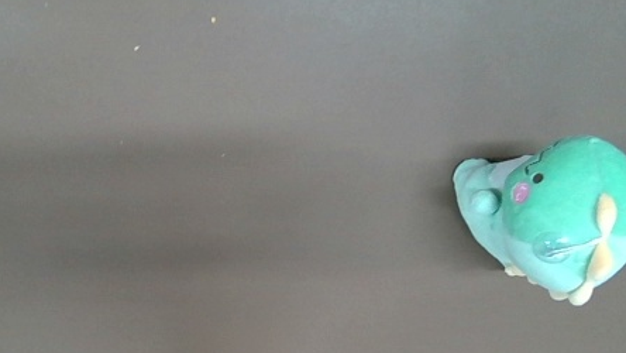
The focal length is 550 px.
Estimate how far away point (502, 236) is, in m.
0.478
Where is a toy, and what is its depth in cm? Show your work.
Location: (560, 212)
Opposite edges: (542, 151), (574, 304)
Apparent size = sqrt((574 - 542)^2 + (304 - 151)^2) = 156 px
True size: about 12.6 cm
Depth = focal length * true size / apparent size = 550 * 12.6 / 156 = 44.4 cm
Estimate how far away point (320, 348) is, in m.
0.656
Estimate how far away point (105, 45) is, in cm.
55.1
